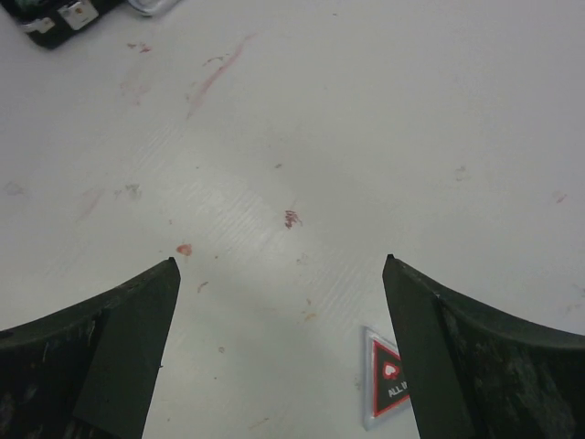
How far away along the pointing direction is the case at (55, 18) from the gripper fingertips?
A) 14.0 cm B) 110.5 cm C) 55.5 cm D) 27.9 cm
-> D
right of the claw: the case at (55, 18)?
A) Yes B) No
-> B
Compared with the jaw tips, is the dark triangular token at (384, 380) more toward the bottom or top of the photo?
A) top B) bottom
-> B
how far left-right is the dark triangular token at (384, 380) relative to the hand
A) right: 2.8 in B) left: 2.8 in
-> A
